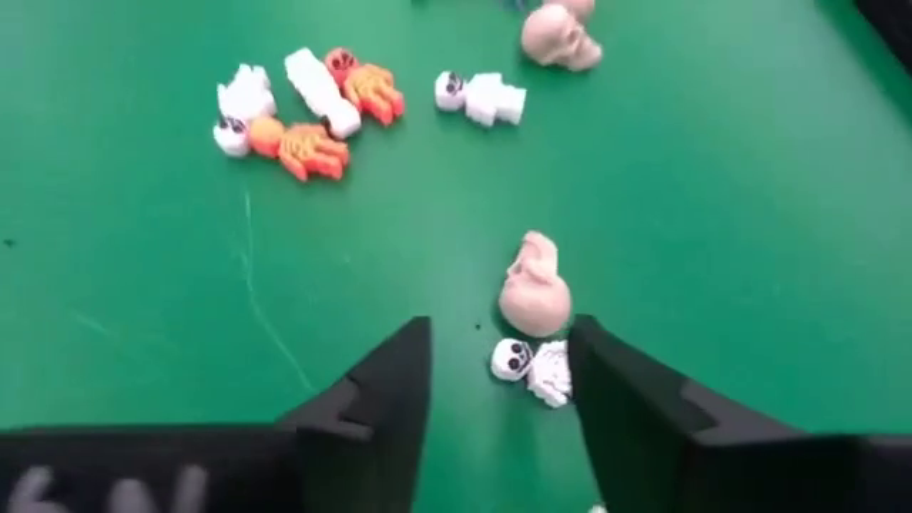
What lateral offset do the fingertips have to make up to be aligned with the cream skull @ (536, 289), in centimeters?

Right 1.2 centimeters.

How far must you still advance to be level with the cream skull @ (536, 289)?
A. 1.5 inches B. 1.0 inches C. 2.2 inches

B

